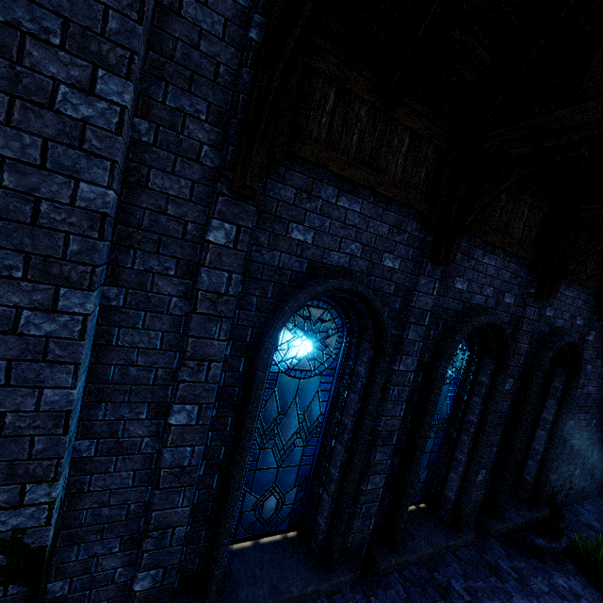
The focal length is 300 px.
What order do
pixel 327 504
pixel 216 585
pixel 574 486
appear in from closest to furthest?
pixel 216 585
pixel 327 504
pixel 574 486

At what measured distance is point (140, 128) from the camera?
2.65 m

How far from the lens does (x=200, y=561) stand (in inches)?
144

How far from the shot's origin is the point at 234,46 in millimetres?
2855

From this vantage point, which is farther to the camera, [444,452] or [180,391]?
[444,452]

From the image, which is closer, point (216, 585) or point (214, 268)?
point (214, 268)

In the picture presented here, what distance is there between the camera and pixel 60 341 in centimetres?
225

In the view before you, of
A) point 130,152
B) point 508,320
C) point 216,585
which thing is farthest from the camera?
point 508,320

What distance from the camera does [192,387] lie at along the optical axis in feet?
10.4

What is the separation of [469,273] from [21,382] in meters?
5.64

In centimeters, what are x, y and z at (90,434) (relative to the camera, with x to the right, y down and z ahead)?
(-202, 128, 289)

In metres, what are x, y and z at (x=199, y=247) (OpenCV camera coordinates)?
(-1.03, -0.54, 3.03)

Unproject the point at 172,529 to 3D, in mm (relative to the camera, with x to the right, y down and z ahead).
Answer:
(-1435, 2538, 3363)

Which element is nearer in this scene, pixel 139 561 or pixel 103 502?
pixel 103 502

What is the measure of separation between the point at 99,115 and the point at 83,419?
8.56ft

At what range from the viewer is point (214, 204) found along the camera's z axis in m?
2.98

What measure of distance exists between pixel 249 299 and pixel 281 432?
217 cm

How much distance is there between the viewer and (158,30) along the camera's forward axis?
2.58m

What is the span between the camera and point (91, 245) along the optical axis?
87.7 inches

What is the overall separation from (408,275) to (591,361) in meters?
6.95

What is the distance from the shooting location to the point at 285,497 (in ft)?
15.0

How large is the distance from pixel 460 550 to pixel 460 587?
94cm

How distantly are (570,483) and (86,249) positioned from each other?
487 inches
